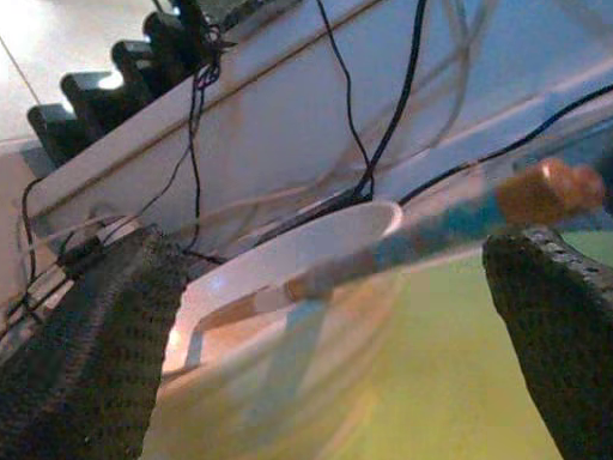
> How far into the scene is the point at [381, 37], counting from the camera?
It's about 47.8 cm away.
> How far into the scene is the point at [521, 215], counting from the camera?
It's about 9.0 cm away.
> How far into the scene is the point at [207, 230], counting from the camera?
It's about 62.3 cm away.
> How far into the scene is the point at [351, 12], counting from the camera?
It's about 47.7 cm away.
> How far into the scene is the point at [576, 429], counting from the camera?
It's about 7.4 cm away.
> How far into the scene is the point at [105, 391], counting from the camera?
It's about 6.7 cm away.
